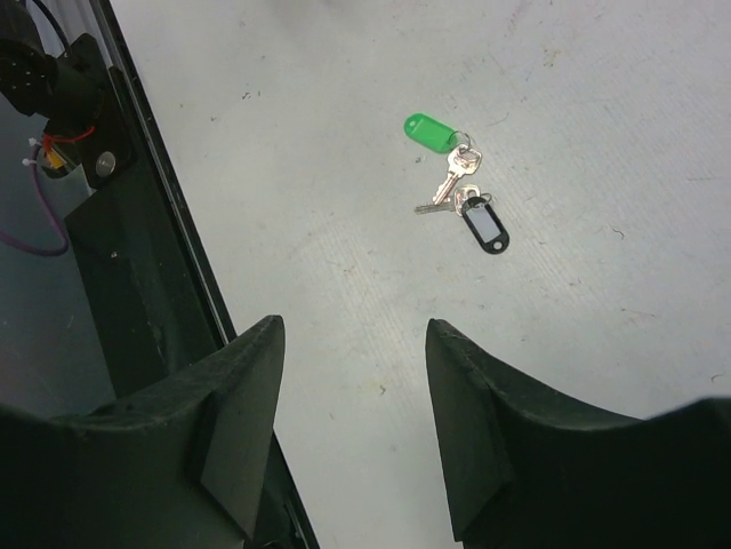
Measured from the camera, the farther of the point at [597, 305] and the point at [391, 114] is the point at [391, 114].
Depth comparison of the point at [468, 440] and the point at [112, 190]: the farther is the point at [112, 190].
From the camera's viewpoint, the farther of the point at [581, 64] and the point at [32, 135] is the point at [32, 135].
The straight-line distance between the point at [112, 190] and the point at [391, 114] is 13 inches.
